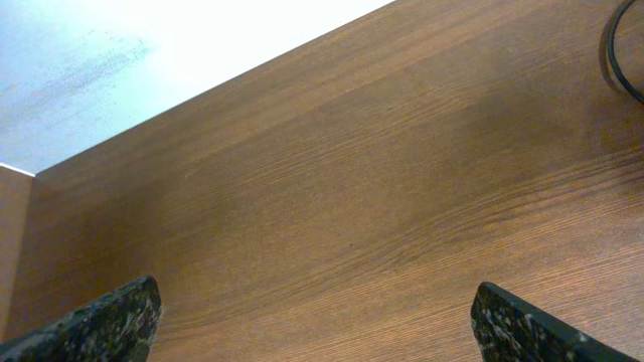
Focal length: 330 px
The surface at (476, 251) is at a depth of 0.373 meters.
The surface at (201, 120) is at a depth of 0.604 meters.
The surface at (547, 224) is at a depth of 0.361 meters.
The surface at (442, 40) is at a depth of 0.504 meters.
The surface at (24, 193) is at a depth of 0.677 meters.
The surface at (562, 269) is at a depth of 0.340 meters.
